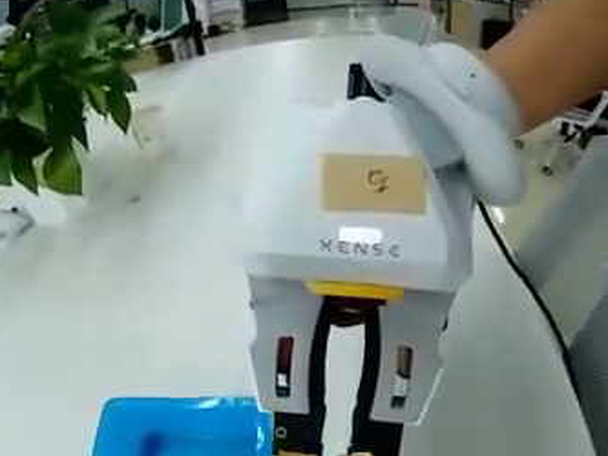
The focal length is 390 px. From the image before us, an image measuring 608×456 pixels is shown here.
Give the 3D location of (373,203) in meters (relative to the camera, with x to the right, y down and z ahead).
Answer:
(0.016, -0.006, 0.091)

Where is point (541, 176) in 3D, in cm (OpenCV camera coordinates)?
(126.7, -32.3, 179.0)

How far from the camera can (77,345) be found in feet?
1.094

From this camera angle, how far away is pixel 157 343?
0.325m

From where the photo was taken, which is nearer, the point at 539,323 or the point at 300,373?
the point at 300,373

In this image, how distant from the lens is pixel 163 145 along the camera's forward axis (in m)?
0.679

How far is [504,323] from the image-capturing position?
0.294 meters

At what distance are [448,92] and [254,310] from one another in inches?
4.44

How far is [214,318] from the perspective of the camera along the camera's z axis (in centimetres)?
34.3

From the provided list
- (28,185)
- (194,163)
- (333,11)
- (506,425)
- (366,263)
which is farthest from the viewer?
(333,11)

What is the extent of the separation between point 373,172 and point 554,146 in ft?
7.900

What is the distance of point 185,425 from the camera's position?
9.18 inches

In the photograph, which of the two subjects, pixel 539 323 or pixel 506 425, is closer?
pixel 506 425

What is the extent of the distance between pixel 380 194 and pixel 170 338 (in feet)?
0.973

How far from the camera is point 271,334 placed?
0.156 m

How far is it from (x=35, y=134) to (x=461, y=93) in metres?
0.514

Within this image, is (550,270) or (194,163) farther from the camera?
(194,163)

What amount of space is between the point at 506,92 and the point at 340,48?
1.290 m

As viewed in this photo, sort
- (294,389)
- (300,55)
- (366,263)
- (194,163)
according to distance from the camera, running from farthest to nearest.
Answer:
(300,55), (194,163), (294,389), (366,263)

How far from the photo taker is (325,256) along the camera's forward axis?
91mm

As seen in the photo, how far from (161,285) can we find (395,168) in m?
0.352

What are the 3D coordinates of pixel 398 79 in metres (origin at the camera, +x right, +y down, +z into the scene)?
(0.025, -0.041, 0.098)

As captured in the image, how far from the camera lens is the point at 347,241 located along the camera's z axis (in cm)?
9.0
